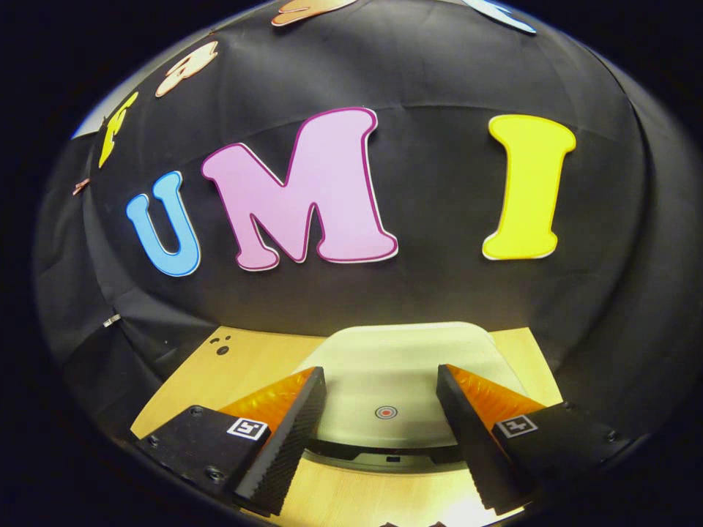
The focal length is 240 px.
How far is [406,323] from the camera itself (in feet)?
1.75

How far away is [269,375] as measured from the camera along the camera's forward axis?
1.906 ft

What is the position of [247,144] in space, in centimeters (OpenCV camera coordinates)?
(-19.1, -23.7, 33.5)

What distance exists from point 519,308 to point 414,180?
41.6cm

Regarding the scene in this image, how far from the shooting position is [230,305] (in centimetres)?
64.4

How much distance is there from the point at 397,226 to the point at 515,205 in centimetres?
20.6

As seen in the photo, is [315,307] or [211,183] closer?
[211,183]

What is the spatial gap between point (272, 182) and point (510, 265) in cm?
46.7

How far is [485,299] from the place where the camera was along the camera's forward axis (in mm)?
437

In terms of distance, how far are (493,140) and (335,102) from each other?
244 mm

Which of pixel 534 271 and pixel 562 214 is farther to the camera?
pixel 534 271

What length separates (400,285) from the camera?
45.5cm

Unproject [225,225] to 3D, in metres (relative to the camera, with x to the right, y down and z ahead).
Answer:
(-0.267, -0.093, 0.441)

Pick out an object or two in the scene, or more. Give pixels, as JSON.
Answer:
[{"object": "lid", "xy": [392, 380]}]

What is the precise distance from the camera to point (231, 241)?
464 mm

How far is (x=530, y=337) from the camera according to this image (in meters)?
0.48

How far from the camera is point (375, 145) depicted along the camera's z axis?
12.06 inches

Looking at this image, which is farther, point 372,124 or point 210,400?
point 210,400
